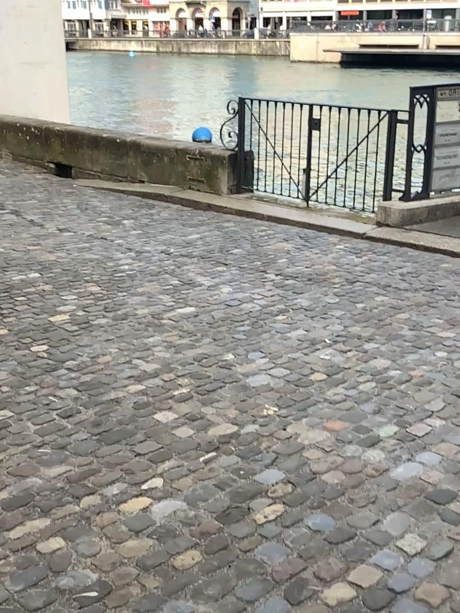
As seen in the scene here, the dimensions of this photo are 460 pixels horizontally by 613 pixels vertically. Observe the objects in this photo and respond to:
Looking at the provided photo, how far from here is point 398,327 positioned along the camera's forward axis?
14.3ft

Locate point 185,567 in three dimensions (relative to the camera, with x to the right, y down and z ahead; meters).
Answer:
(-0.13, 0.76, 2.34)

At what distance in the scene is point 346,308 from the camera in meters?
4.67

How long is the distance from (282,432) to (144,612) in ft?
3.78

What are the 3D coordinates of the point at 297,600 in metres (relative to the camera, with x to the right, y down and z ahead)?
(0.19, 0.81, 2.19)

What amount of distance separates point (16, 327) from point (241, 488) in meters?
2.08

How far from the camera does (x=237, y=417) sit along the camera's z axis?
330 cm

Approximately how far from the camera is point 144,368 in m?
3.81

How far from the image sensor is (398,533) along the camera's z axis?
98.2 inches

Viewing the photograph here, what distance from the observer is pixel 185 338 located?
4.20 m

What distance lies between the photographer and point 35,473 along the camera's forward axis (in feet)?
9.44

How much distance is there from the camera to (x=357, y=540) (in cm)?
246

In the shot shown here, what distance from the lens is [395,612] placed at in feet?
7.03

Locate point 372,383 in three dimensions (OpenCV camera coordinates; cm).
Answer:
(65, 35, 362)
